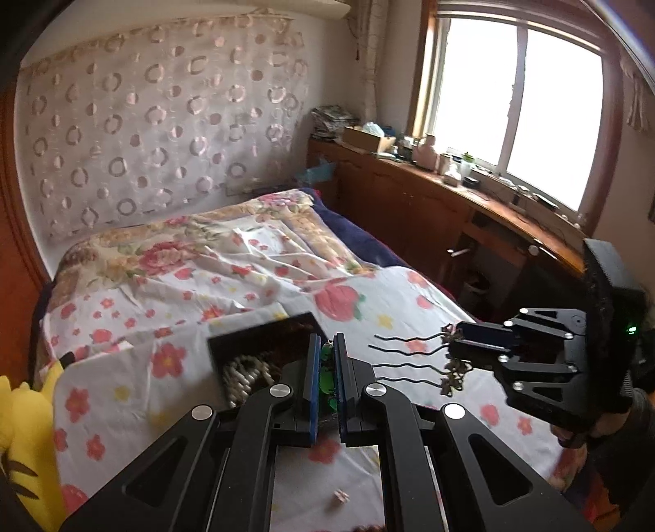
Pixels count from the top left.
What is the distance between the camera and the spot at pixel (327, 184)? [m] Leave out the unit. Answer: 1.81
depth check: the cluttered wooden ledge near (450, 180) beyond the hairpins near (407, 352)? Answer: Yes
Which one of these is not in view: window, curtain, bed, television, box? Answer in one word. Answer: television
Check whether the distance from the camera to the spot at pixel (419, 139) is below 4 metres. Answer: Yes
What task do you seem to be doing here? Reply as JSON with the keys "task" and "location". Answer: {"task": "sorting small accessories into a box", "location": "on a bed"}
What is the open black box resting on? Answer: the flower-patterned bed sheet
